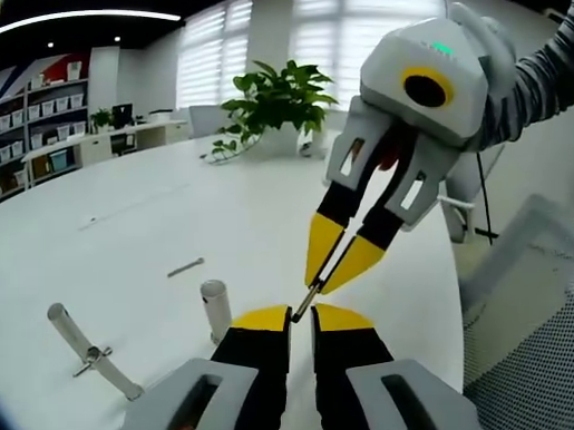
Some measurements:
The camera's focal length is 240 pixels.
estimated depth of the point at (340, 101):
226 cm
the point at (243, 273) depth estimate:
27 cm
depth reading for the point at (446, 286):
24 cm
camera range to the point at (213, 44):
291 cm
